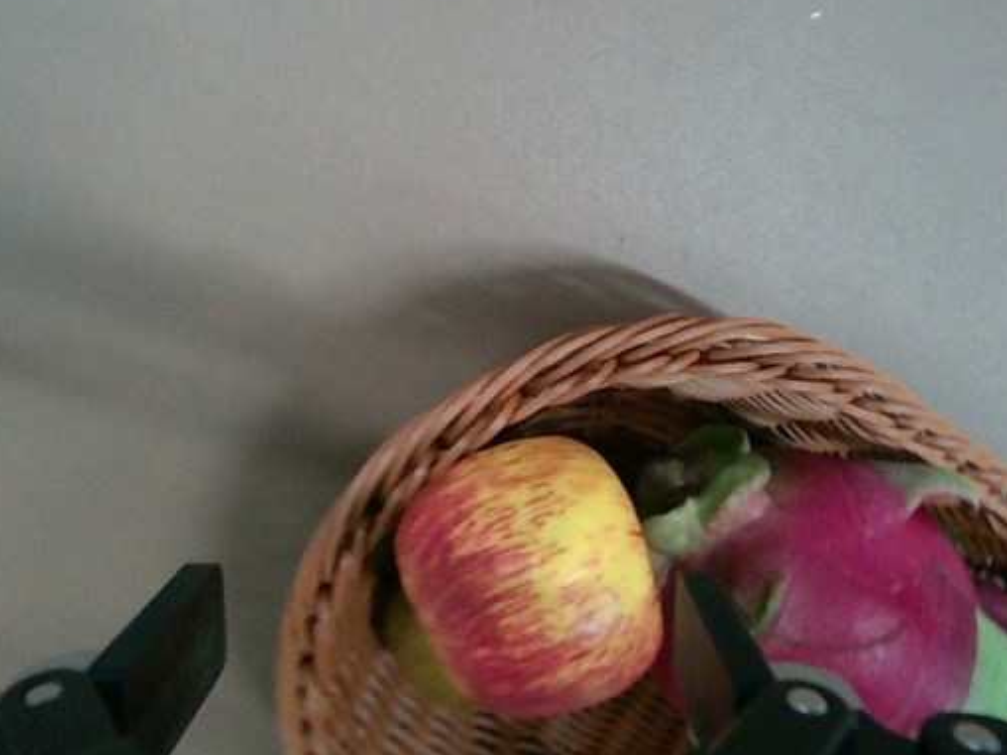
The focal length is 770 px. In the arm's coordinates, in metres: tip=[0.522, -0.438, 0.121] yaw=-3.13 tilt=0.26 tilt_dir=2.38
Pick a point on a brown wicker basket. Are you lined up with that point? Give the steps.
Brown wicker basket: at (337, 728)
Spot straight below the gripper: (437, 549)
Offset right in the picture ≈ -0.032 m
Offset up in the picture ≈ -0.089 m
Picture right, in the arm's axes = (cos(yaw), sin(yaw)) = (cos(-3.13), sin(-3.13)) = (-1.000, -0.012)
Picture up, in the arm's axes = (-sin(yaw), cos(yaw)) = (0.012, -1.000)
Move = offset right · picture right + offset up · picture up = -0.032 · (-1.000, -0.012) + (-0.089) · (0.012, -1.000) = (0.031, 0.089) m
Goal = tip + move = (0.522, -0.438) + (0.031, 0.089) = (0.553, -0.349) m
Length of the move = √(0.031² + 0.089²) = 0.094 m
Lined up (within 0.02 m)? 0.094 ≥ 0.02, so no
